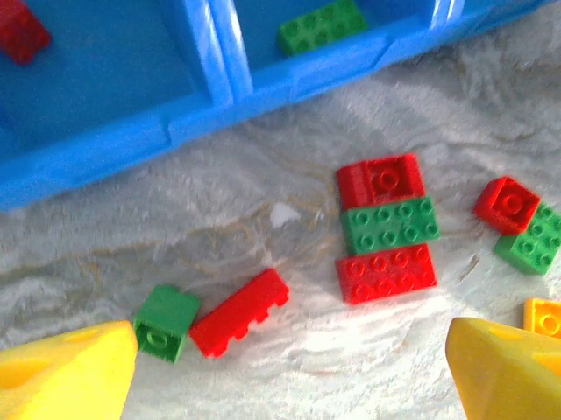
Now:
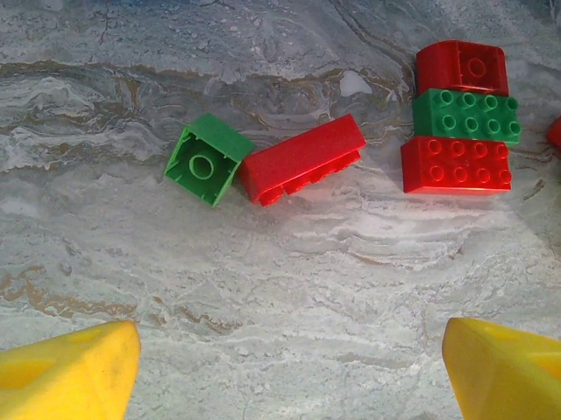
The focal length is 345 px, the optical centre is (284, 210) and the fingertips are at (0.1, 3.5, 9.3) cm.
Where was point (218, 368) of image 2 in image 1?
out of view
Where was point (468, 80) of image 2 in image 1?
[382, 194]
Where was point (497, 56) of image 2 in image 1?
[407, 164]
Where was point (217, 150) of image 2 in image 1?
[164, 330]
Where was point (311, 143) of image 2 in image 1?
[241, 302]
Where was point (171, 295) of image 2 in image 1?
out of view
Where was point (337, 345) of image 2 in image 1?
out of view
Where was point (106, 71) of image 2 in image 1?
[70, 262]
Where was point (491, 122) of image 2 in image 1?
[408, 229]
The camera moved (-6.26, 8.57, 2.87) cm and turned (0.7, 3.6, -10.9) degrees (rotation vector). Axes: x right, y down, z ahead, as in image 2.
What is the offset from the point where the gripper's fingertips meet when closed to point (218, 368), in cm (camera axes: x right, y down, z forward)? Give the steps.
Match in image 1: out of view, so can't triangulate
Estimated depth ~ 17.8 cm
Right of the camera = (x - centre x) * depth / focal length = (218 - 284) * 17.8 / 345 = -3.4 cm
Down from the camera = (y - centre y) * depth / focal length = (368 - 210) * 17.8 / 345 = 8.2 cm
From the fingertips = (right, down, depth) - fingertips = (-3.4, 8.2, 17.8) - (0.1, 3.5, 9.3) = (-3.5, 4.7, 8.5) cm
Between the fingers? no
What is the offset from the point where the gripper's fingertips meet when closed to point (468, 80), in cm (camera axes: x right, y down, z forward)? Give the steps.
Match in image 1: (382, 194)
Lens distortion: small
Corrected for the turn = (382, 194) rotated by (-0.7, -3.6, 10.9) degrees = (360, 215)
Disparity in y = 215 - 80 = 135 px
Pixels from centre = 215 - 210 = 5 px
Depth = (focal length * move down - pixels from centre * move ahead) / disparity = (345 * 8.57 - 5 * 2.87) / 135 = (2956.65 - 14.35) / 135 = 2942.3 / 135 = 21.8 cm
Right of the camera = (x - centre x) * depth / focal length = (468 - 284) * 21.8 / 345 = 11.6 cm
Down from the camera = (y - centre y) * depth / focal length = (80 - 210) * 21.8 / 345 = -8.2 cm
From the fingertips = (right, down, depth) - fingertips = (11.6, -8.2, 21.8) - (0.1, 3.5, 9.3) = (11.5, -11.7, 12.5) cm
Between the fingers? no
